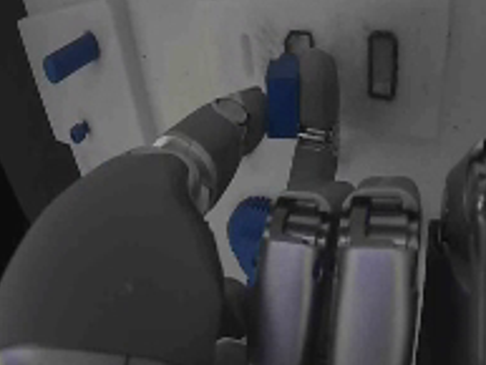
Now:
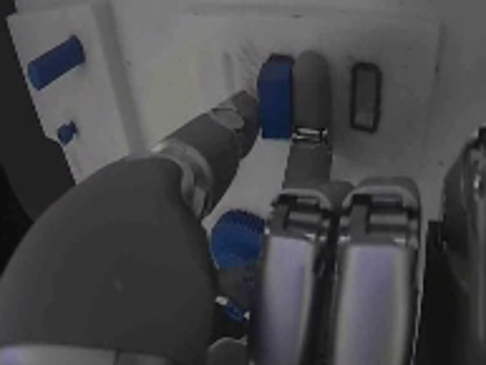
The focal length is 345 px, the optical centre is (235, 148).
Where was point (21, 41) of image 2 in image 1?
[32, 42]
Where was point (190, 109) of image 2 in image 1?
[206, 97]
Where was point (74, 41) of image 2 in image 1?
[88, 36]
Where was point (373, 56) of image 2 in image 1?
[389, 24]
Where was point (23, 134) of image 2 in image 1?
[30, 144]
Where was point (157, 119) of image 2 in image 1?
[171, 111]
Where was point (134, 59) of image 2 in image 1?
[150, 51]
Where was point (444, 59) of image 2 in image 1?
[454, 25]
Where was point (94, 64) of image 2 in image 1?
[109, 58]
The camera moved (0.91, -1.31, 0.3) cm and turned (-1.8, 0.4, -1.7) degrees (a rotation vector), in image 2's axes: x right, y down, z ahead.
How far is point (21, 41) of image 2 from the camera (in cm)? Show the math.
In image 1: (32, 42)
Lens distortion: too large to triangulate
Estimated depth ≈ 26.8 cm
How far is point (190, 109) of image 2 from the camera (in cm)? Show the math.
In image 1: (206, 97)
Lens distortion: too large to triangulate
Estimated depth ≈ 20.1 cm
